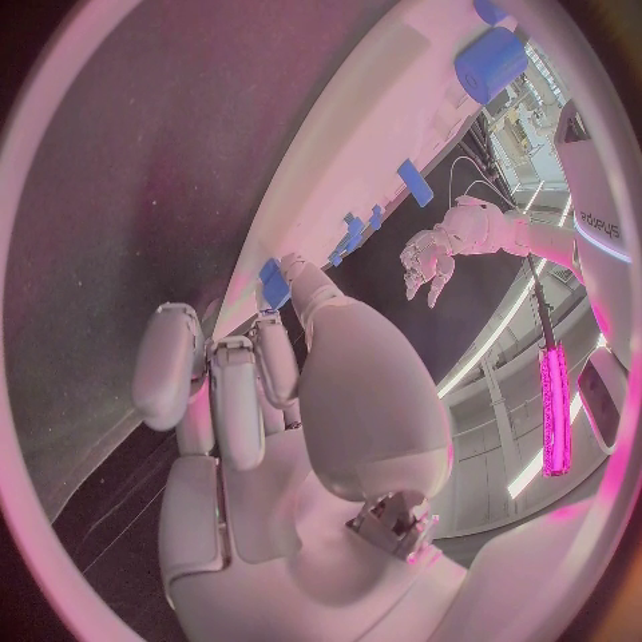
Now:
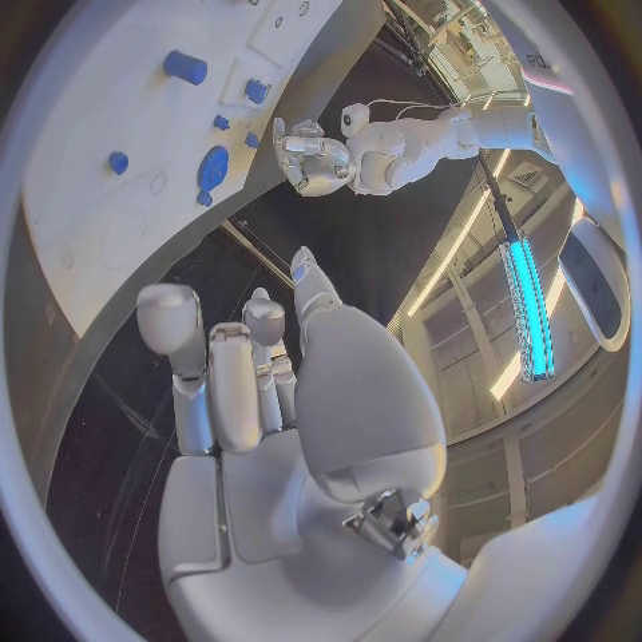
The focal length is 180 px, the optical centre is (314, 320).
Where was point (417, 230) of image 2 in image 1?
[463, 319]
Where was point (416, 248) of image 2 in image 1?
[459, 335]
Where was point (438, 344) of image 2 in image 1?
[460, 433]
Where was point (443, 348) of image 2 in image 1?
[465, 438]
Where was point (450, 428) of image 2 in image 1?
[457, 521]
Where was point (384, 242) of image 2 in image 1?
[432, 324]
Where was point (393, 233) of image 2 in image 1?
[442, 317]
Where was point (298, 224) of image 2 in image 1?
[359, 286]
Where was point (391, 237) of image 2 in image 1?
[439, 320]
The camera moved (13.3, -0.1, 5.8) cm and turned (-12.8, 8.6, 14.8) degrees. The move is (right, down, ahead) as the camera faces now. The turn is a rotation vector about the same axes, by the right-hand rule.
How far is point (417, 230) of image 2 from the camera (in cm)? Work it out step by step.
Same point in image 1: (463, 319)
Lens distortion: too large to triangulate
Estimated depth ≈ 112.1 cm
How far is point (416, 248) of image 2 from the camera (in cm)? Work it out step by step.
Same point in image 1: (459, 335)
Lens distortion: too large to triangulate
Estimated depth ≈ 116.9 cm
